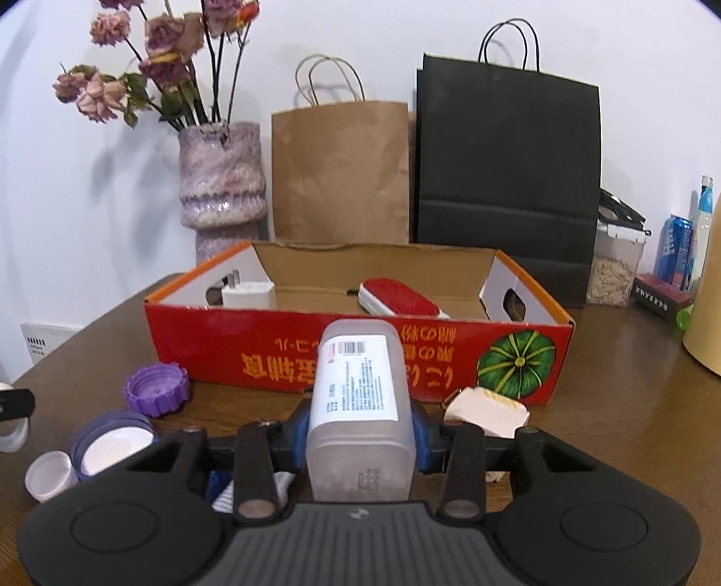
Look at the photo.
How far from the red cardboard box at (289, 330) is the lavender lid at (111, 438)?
15.5 cm.
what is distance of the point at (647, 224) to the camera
48.4 cm.
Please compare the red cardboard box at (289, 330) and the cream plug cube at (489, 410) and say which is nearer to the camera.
The cream plug cube.
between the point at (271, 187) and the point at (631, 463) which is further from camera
The point at (271, 187).
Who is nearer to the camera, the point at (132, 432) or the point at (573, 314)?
The point at (132, 432).
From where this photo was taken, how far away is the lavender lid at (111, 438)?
18.3 cm.
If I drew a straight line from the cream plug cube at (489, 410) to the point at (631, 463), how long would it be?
12.7 cm.
